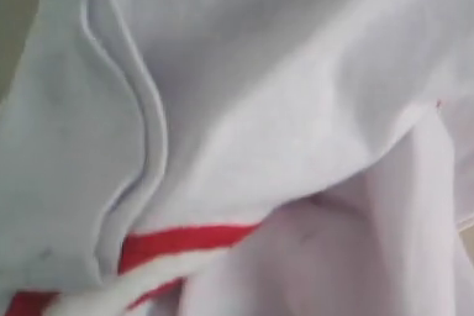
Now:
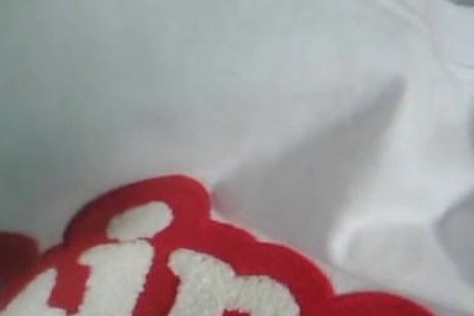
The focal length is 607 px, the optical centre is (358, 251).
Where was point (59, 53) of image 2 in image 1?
out of view
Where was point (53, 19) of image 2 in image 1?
out of view
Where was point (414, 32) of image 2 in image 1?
out of view
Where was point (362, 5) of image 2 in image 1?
out of view
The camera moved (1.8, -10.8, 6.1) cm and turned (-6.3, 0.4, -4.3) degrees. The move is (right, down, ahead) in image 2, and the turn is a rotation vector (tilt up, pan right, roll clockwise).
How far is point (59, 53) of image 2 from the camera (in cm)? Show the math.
Match in image 1: out of view, so can't triangulate
Depth by eye ~ 19.6 cm
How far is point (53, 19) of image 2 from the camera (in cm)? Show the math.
Match in image 1: out of view, so can't triangulate
Depth by eye ~ 19.7 cm
